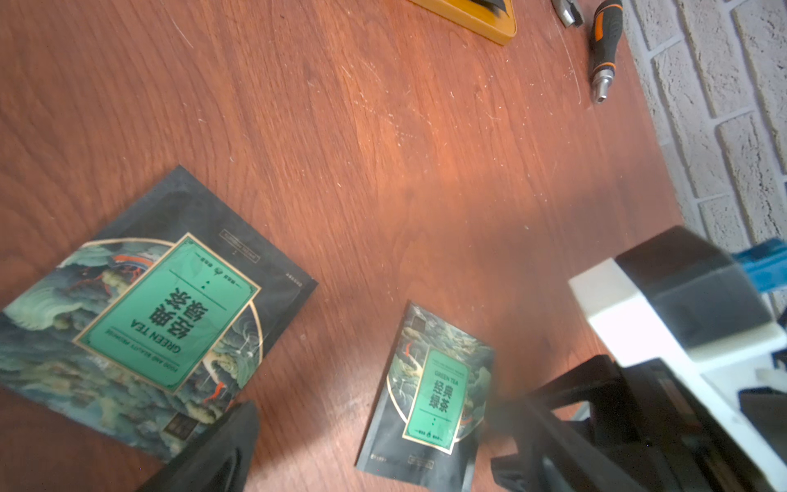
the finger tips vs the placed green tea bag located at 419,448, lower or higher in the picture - higher
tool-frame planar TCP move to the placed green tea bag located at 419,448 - 1 inch right / 3 inches down
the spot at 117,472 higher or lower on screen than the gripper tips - lower
